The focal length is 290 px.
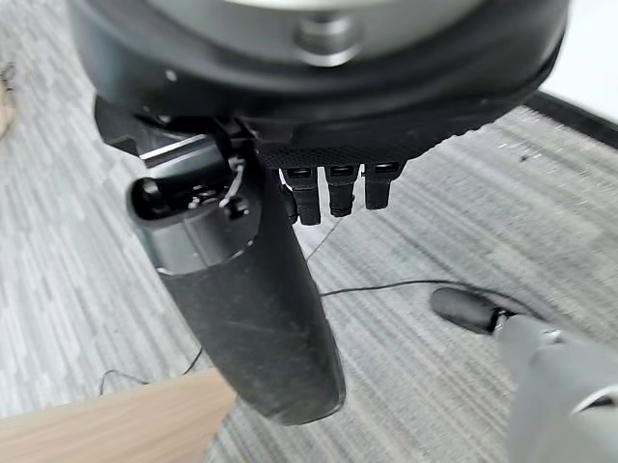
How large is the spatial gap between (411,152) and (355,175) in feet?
0.177

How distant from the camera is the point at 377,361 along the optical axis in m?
0.626

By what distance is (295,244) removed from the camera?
8.0 cm

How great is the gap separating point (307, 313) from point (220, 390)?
0.594 m

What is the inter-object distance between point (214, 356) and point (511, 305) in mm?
612

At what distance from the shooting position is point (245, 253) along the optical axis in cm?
6.2

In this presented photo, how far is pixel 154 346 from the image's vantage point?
2.972 feet

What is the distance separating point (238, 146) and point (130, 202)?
0.082 feet

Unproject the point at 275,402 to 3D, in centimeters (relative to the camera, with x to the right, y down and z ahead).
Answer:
(-1.2, 5.7, 10.4)

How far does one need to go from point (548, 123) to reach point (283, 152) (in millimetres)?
711

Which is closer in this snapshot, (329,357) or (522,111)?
(329,357)

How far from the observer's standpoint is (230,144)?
6.1 cm

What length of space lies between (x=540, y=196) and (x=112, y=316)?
49.98 inches

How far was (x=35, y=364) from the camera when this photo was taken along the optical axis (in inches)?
47.00

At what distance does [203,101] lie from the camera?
5.3 cm

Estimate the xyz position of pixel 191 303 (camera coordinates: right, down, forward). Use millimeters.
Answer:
(-28, 15, 70)

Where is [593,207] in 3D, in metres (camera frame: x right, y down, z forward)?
(0.501, -0.059, 0.517)

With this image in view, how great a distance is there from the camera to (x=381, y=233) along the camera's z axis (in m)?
0.675

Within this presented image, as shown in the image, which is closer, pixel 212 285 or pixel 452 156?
pixel 212 285

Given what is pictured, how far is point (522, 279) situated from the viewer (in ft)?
1.787

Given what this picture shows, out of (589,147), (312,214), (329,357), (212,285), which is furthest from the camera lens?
(589,147)

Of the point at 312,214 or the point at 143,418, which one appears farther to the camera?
the point at 143,418

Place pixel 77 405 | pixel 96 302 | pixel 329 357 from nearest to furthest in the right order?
pixel 329 357, pixel 77 405, pixel 96 302
